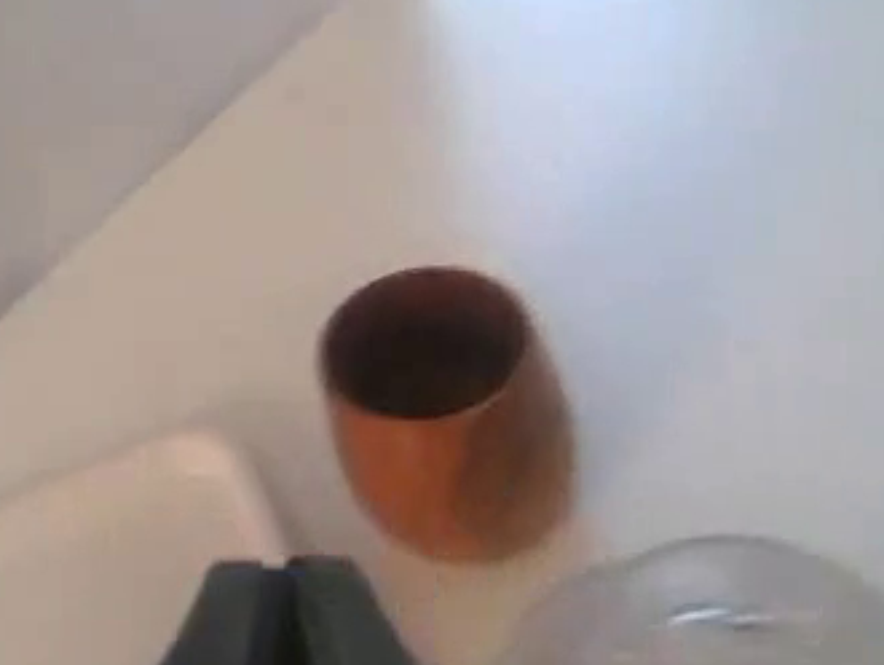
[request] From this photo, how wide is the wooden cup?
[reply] 2.7 inches
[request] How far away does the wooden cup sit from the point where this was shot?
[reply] 14.7 inches
